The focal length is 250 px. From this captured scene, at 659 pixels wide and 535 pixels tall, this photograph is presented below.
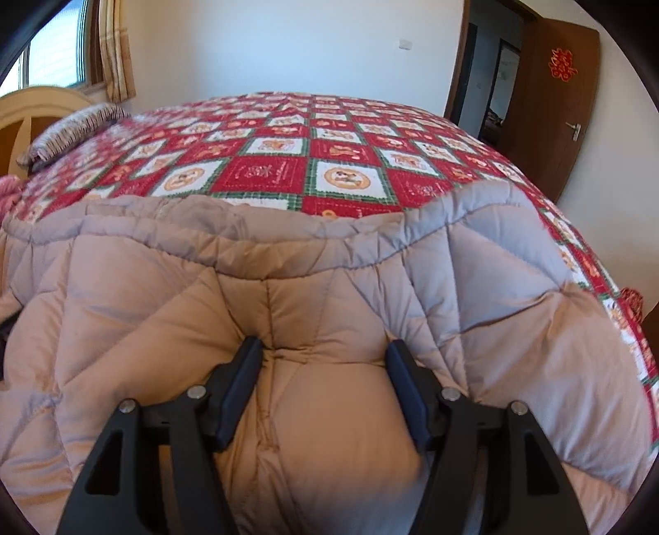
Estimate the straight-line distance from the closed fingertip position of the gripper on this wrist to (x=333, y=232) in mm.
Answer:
62

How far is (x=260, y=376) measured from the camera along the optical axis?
0.10m

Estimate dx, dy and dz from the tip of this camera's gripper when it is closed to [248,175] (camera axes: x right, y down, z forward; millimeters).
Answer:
(-82, -153, 124)

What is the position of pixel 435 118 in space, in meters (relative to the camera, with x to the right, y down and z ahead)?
(0.422, -0.601, 0.721)

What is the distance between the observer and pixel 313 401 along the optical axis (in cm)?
9.2

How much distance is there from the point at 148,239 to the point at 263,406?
112 mm

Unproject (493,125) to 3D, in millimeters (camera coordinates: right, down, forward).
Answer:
(2611, -2358, 2621)

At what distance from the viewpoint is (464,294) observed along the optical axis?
105 millimetres

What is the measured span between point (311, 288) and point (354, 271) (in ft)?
0.07

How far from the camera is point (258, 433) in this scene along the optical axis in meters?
0.08

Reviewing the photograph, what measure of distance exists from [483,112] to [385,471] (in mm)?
4402

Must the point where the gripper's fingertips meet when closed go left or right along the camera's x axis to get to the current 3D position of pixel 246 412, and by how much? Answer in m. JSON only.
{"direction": "left", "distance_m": 0.029}

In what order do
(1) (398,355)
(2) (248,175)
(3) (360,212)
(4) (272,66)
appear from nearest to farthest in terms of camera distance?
(1) (398,355) → (3) (360,212) → (2) (248,175) → (4) (272,66)

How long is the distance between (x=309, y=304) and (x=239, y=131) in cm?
42.9

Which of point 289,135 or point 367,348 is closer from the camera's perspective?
point 367,348

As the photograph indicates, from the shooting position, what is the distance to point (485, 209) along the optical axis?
0.11 meters

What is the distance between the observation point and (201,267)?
118 millimetres

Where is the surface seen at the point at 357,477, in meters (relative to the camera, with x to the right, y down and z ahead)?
(0.012, 0.068, 0.067)

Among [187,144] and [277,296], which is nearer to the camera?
[277,296]

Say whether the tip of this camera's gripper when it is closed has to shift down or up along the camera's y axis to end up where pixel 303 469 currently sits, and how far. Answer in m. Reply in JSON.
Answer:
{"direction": "down", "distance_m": 0.029}

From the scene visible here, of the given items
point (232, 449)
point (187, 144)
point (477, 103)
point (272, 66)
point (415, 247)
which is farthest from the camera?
point (477, 103)

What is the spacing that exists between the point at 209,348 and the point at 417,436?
0.291 ft

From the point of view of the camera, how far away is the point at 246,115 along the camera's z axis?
0.50 metres

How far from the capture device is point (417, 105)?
1547 millimetres

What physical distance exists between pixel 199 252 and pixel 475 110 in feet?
14.03

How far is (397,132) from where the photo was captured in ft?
1.50

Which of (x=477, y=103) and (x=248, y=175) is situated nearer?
(x=248, y=175)
